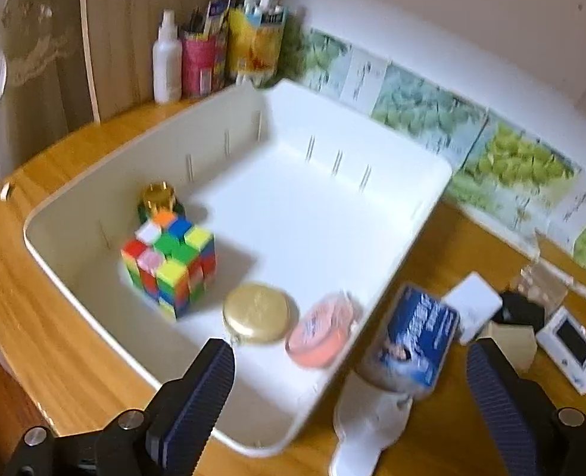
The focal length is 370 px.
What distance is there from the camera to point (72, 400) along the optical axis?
0.748 feet

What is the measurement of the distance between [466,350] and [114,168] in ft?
1.15

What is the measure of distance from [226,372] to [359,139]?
320mm

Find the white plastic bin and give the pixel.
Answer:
[406,230]

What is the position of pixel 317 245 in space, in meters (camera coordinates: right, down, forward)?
(0.024, 0.007, 0.354)

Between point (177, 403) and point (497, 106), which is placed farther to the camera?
point (497, 106)

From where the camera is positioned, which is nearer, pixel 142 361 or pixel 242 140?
pixel 142 361

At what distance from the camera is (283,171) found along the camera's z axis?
0.42 m

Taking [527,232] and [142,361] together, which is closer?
[142,361]

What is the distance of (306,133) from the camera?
412 millimetres

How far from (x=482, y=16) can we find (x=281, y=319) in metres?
0.41

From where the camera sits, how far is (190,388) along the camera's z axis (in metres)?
0.09

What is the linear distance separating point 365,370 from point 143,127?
40.1 cm

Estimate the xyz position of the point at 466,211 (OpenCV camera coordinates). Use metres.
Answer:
(0.215, -0.035, 0.420)

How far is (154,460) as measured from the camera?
0.07m

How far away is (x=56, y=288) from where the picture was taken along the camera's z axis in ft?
0.93

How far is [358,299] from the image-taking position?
320 mm

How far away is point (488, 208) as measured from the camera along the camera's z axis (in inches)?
17.01
